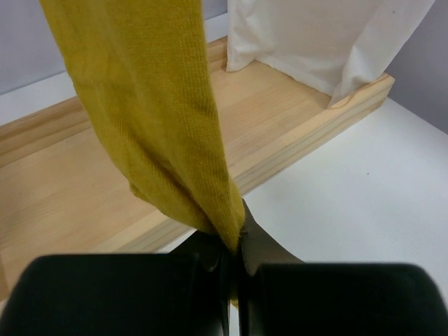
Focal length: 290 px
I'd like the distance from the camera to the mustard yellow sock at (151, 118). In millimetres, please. 82 mm.
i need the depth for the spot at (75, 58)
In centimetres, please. 10.1 cm.
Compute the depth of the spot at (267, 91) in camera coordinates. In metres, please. 0.454 m.
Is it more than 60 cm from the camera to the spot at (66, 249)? No.
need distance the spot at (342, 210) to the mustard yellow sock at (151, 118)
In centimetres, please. 30.3 cm.
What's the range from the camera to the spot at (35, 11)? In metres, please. 0.450 m.
